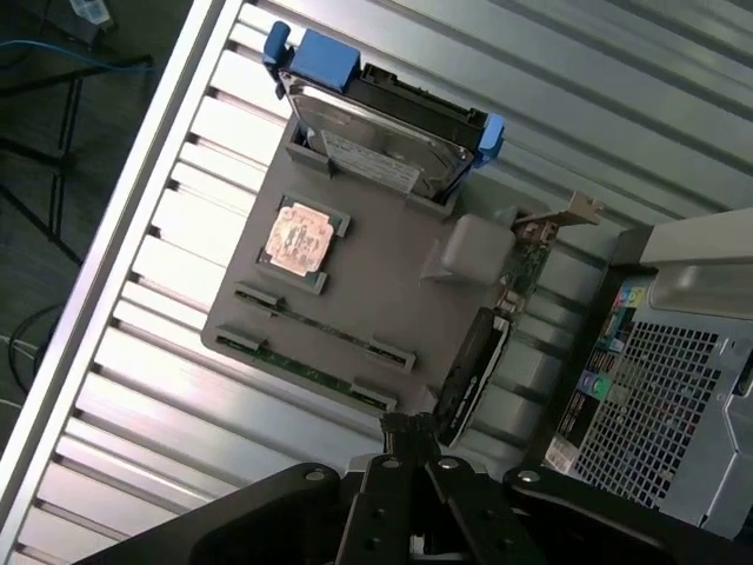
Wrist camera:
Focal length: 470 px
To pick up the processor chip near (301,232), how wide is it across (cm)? A grasp on the processor chip near (301,232) requires a jaw opening of about 4.4 cm.
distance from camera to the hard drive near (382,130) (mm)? The hard drive near (382,130) lies at roughly 224 mm from the camera.
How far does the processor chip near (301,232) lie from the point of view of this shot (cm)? The processor chip near (301,232) lies at roughly 34.7 cm from the camera.
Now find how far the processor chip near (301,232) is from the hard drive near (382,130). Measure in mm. A string stretched from the hard drive near (382,130) to the processor chip near (301,232) would measure 141 mm.
